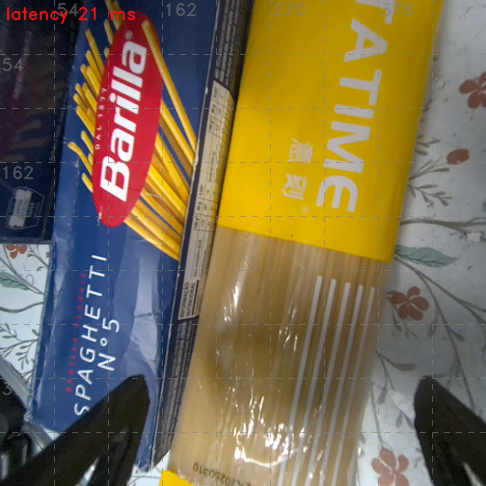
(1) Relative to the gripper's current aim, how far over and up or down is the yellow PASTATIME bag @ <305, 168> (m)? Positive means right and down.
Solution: 0.012, -0.061
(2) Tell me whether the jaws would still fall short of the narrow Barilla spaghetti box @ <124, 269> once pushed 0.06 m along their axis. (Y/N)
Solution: N
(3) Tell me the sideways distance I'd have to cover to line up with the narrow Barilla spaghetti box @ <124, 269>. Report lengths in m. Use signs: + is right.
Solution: -0.064
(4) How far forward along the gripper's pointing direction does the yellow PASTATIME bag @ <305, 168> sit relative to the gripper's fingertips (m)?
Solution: 0.049
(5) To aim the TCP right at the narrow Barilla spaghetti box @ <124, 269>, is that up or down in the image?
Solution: up
